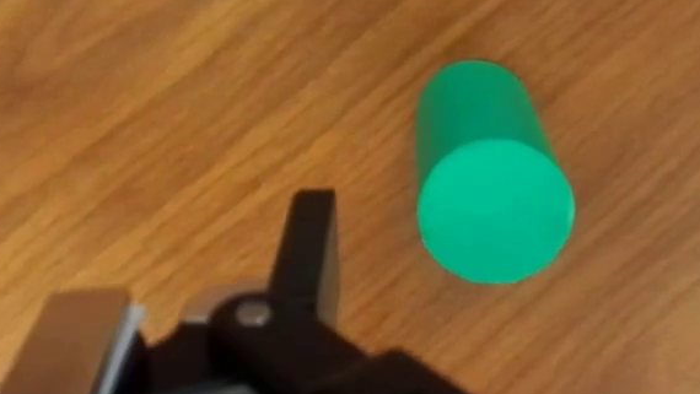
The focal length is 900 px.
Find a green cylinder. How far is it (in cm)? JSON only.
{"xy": [496, 200], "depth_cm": 17.0}
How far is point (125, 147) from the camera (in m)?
0.228
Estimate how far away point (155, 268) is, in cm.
23.8
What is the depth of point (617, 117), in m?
0.226
